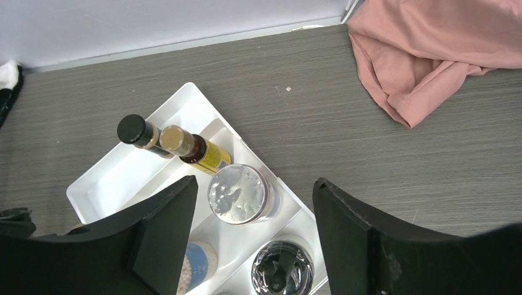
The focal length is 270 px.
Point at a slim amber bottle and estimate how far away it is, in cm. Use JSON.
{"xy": [198, 152], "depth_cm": 31.3}
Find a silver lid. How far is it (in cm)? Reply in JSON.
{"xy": [238, 187], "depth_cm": 25.1}
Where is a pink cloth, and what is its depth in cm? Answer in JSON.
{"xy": [426, 42], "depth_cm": 34.0}
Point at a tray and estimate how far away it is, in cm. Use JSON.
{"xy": [131, 173], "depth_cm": 44.7}
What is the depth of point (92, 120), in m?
0.49
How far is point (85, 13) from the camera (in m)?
0.44
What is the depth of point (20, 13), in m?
0.43
